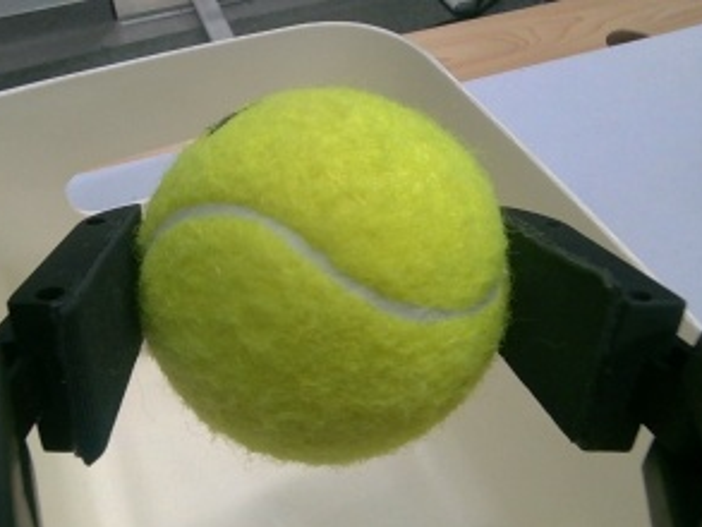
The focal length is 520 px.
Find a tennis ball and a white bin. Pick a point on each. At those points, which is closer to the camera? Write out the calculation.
Tennis ball: pixel (322, 291), depth ≈ 7.8 cm
White bin: pixel (489, 501), depth ≈ 22.3 cm
Compare the depths: 7.8 < 22.3
Answer: tennis ball
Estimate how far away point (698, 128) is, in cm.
37.7
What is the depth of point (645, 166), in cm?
35.4
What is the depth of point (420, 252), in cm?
8.0
